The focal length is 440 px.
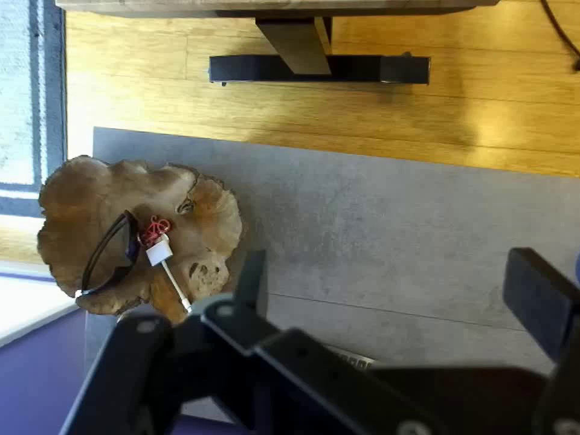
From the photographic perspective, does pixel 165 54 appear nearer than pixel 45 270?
Yes

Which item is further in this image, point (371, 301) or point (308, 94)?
point (308, 94)

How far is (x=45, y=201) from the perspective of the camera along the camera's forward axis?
66.6 centimetres

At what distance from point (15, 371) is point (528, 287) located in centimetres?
111.2

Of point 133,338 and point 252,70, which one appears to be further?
point 252,70

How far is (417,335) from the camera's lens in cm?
64.0

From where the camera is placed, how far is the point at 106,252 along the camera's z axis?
66.8 centimetres

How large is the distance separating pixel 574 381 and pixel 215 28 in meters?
1.485

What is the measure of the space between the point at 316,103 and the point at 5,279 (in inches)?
46.49

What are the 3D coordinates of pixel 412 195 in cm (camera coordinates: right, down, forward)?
(17.3, -3.1, 62.1)

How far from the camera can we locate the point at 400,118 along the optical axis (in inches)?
52.69

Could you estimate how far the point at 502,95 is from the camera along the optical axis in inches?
50.53

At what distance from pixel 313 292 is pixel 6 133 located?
1.425 meters

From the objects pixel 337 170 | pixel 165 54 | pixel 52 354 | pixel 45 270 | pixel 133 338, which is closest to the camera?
pixel 133 338

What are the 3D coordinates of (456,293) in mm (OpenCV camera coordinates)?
(237, 109, 623)

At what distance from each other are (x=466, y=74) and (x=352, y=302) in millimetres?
946

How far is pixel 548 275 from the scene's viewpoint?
132 mm

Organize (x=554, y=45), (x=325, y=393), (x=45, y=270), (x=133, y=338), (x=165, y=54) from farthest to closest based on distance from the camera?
(x=45, y=270), (x=165, y=54), (x=554, y=45), (x=133, y=338), (x=325, y=393)

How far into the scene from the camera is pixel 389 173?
2.047ft

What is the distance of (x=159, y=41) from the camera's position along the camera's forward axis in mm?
1435

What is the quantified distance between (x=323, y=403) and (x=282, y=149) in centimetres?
58.3

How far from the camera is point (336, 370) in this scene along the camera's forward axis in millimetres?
87

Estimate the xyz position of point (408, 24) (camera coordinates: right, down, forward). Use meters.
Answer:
(0.349, -0.570, 1.303)
